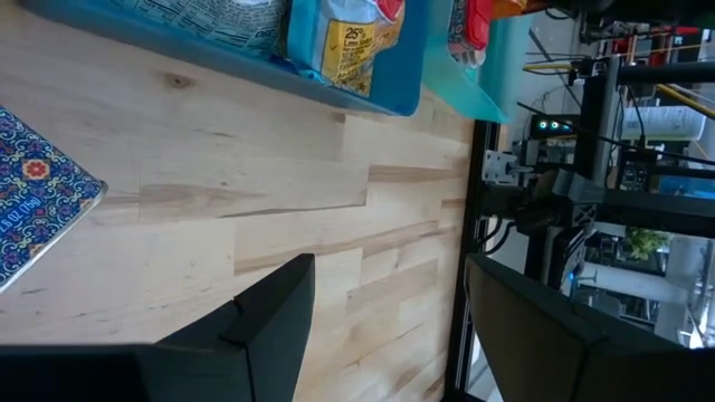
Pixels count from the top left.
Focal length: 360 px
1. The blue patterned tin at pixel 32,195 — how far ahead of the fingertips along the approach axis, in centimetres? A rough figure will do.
3
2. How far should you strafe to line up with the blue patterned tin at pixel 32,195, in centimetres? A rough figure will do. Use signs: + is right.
-13
